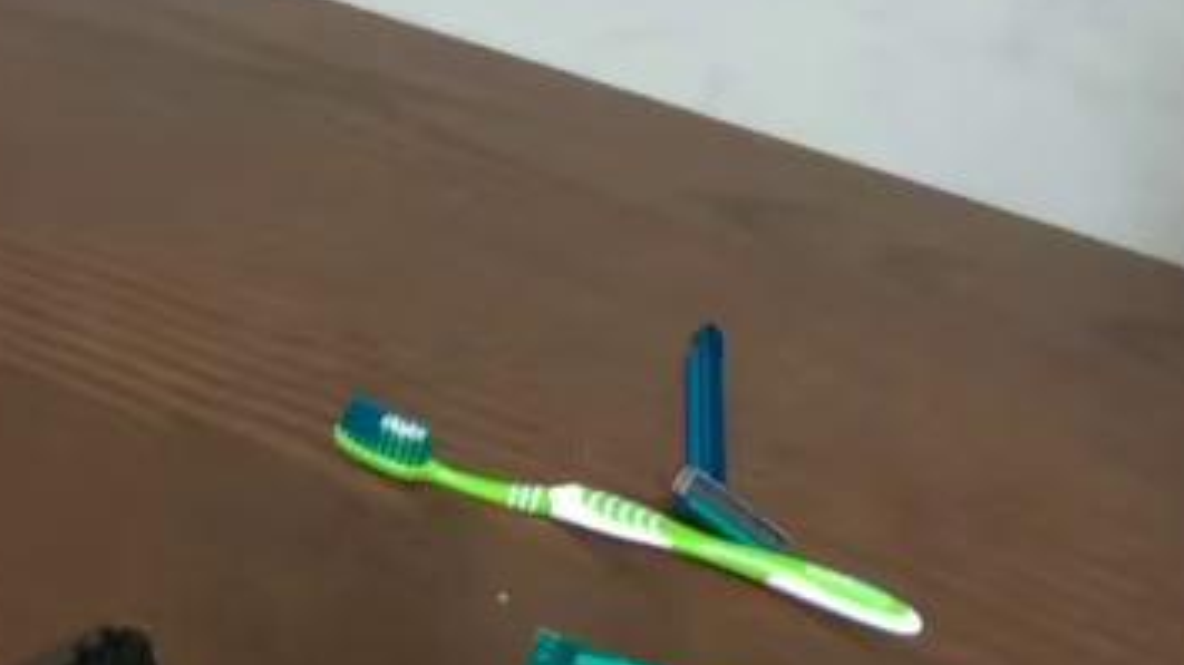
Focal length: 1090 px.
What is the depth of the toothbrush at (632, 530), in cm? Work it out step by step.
Real span ≈ 18.5 cm
Edge pixels: (341, 424), (916, 634)
Span in the image = √((916 − 341)² + (634 − 424)²) = 612 px
Depth = focal length × real span / span in the image = 1090 × 18.5 / 612 = 32.9 cm
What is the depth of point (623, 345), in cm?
41.5
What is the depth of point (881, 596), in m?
0.330
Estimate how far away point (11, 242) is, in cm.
37.7
